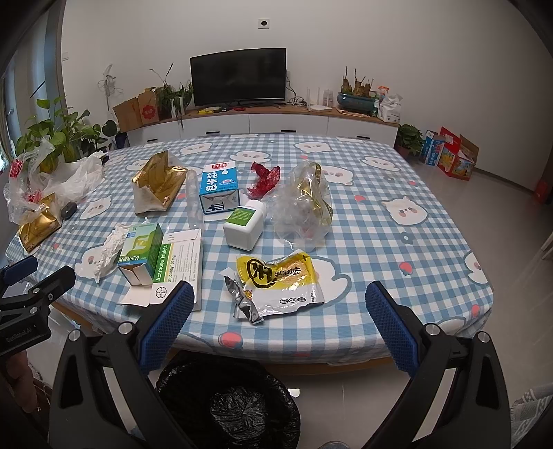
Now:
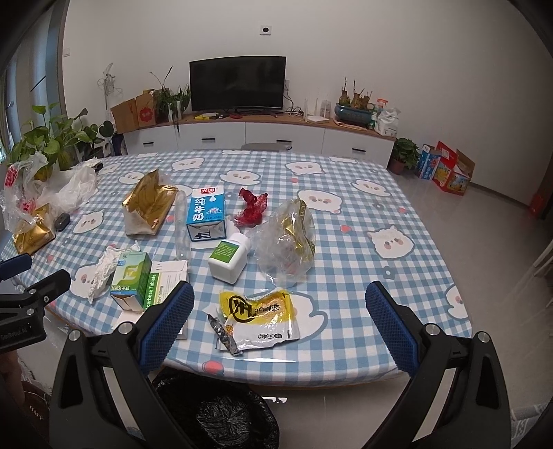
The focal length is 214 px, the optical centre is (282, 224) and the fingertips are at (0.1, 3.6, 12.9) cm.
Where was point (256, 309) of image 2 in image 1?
[276, 273]
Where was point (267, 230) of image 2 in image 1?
[284, 193]
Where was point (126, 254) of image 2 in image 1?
[136, 226]
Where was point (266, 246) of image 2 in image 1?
[284, 209]
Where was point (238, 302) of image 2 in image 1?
[257, 265]
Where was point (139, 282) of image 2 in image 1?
[149, 251]
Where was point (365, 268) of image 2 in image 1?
[383, 234]
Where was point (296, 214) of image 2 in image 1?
[312, 175]
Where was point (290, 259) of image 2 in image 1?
[308, 222]
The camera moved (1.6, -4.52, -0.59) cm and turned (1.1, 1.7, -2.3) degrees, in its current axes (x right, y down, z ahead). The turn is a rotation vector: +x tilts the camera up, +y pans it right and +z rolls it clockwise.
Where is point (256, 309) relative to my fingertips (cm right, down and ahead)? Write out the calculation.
Match in image 1: (276, 273)
Lens distortion: too large to triangulate
Estimated depth ≈ 25.3 cm
Right of the camera ≈ -3.2 cm
Down from the camera ≈ 10.7 cm
Offset = (right, down, depth) - fingertips = (-3.2, 10.7, 25.3) - (0.1, 3.6, 12.9) = (-3.3, 7.1, 12.4) cm
Is that point where the fingertips would close? no
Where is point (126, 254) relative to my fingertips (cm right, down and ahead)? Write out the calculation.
Match in image 1: (136, 226)
Lens distortion: too large to triangulate
Estimated depth ≈ 25.1 cm
Right of the camera ≈ -22.9 cm
Down from the camera ≈ 4.4 cm
Offset = (right, down, depth) - fingertips = (-22.9, 4.4, 25.1) - (0.1, 3.6, 12.9) = (-23.0, 0.8, 12.2) cm
Is that point where the fingertips would close? no
